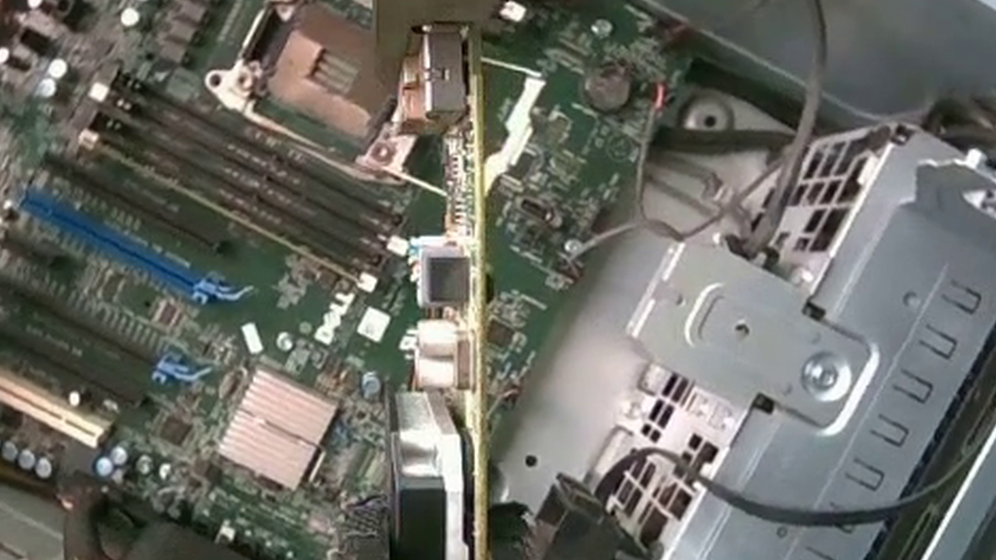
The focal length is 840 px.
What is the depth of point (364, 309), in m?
0.391
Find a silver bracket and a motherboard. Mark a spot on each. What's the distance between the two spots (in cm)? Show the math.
Silver bracket: pixel (718, 318), depth: about 31.2 cm
Motherboard: pixel (169, 294), depth: about 39.0 cm
Gap in the image plane: about 22.5 cm
Depth gap = 39.0 - 31.2 = 7.8 cm
Distance = sqrt(gap in the image plane^2 + depth gap^2) = sqrt(22.5^2 + 7.8^2) = 23.8 cm
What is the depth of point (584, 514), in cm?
32.2
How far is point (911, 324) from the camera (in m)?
0.313
